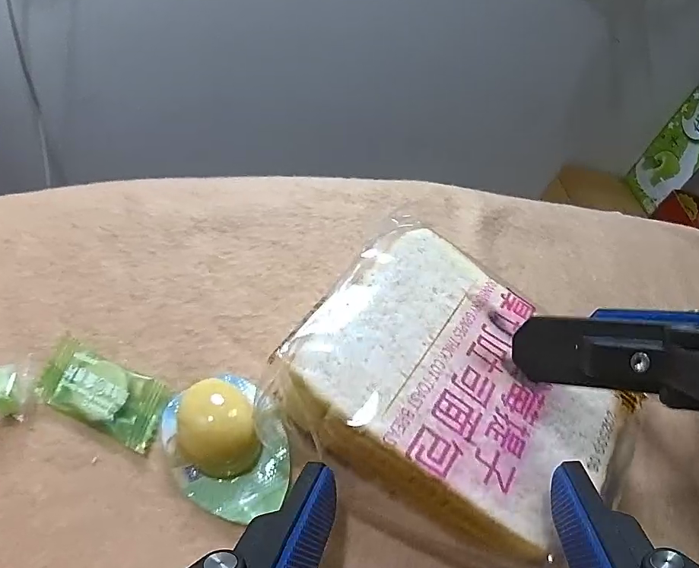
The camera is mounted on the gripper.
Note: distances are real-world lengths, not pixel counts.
Point (508, 19) and point (47, 376) sit about 59.7 cm from each other.
The z-distance from the camera to point (47, 376) is 13.6 cm.
Between point (289, 297) and point (88, 163), the one closer to the camera is point (289, 297).
The distance from the camera to point (508, 19) is 50.4 cm.
As far as I can tell, point (581, 542) is 7.7 cm from the camera.
Point (75, 118) lies at roughly 54.2 cm from the camera.
